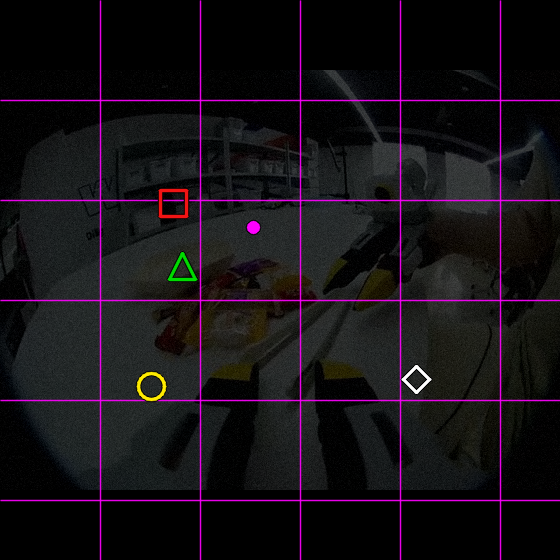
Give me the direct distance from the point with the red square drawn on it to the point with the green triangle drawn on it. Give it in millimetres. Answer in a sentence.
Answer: I get 2332 mm.
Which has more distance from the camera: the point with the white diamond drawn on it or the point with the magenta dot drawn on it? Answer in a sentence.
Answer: The point with the magenta dot drawn on it is deeper.
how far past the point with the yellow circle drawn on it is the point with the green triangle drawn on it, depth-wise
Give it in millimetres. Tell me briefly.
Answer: Roughly 226 mm farther from the camera.
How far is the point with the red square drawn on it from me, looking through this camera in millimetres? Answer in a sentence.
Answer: I'd estimate 2006 mm.
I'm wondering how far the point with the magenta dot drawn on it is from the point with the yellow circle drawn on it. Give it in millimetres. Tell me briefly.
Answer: 625 mm
